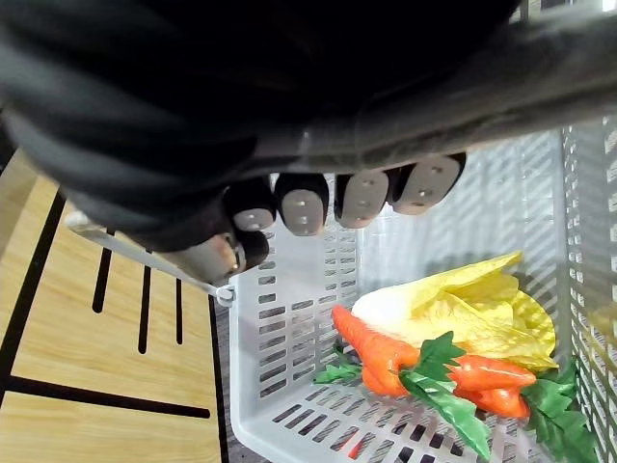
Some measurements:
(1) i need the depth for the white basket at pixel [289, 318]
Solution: 30.0 cm
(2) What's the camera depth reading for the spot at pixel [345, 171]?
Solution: 6.9 cm
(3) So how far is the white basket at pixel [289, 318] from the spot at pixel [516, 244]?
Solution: 23.0 cm
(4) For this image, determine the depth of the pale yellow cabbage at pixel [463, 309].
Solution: 25.9 cm
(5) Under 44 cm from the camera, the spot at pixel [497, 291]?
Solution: yes
